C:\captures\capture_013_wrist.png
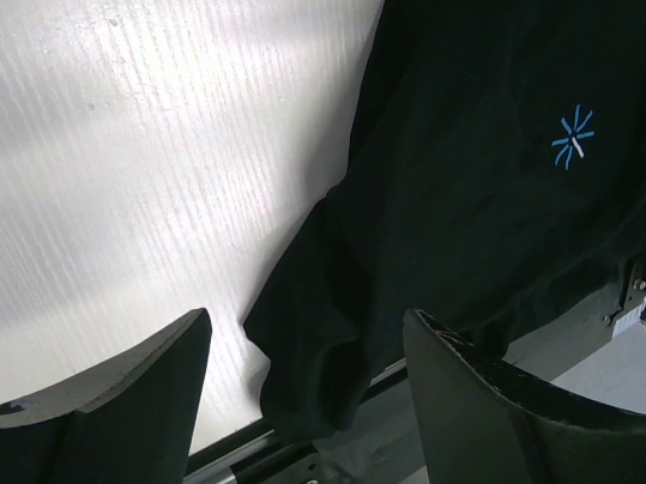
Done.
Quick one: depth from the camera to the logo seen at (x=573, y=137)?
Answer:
approximately 39.6 cm
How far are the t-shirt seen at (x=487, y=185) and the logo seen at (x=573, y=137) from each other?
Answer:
approximately 11.3 cm
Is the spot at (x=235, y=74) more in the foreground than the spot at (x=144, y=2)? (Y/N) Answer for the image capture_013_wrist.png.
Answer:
N
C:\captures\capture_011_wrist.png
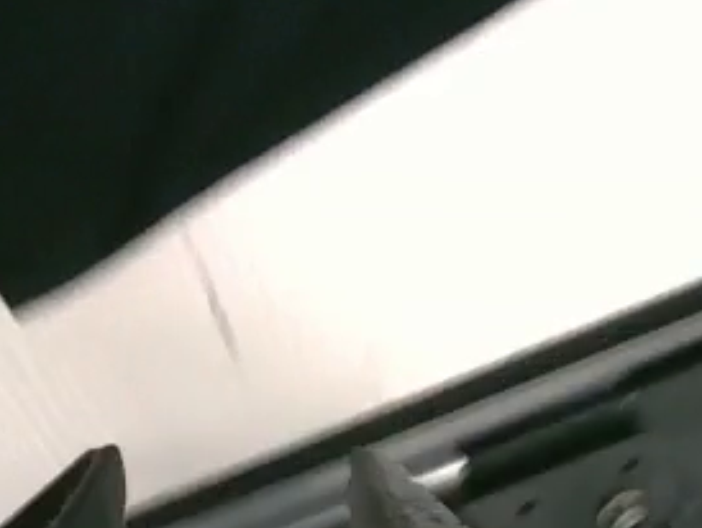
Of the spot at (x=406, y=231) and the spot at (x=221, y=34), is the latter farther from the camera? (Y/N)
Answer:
N
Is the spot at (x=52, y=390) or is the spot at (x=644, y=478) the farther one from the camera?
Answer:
the spot at (x=644, y=478)
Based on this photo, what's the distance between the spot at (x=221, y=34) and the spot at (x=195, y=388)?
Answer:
approximately 10.6 cm
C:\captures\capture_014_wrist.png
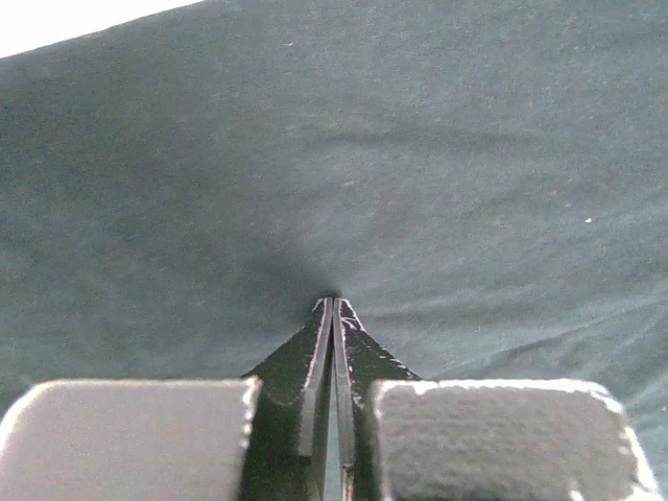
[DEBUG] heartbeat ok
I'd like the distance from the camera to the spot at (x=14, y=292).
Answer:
approximately 13.1 cm
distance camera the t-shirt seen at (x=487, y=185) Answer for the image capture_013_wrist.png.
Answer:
approximately 34.3 cm
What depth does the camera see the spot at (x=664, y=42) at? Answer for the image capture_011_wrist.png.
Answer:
approximately 28.3 cm
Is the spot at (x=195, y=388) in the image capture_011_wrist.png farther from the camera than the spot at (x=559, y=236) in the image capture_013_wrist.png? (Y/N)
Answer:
N
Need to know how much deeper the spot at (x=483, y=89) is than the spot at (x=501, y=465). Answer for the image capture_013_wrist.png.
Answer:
approximately 18.7 cm
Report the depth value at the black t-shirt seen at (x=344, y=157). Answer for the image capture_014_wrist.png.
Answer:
approximately 12.7 cm
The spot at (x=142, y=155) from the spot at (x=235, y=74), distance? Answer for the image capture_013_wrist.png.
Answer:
approximately 6.1 cm
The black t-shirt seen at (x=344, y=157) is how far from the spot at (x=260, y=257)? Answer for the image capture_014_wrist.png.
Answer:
approximately 4.3 cm
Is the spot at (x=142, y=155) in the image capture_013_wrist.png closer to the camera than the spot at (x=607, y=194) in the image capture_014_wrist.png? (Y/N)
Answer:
N
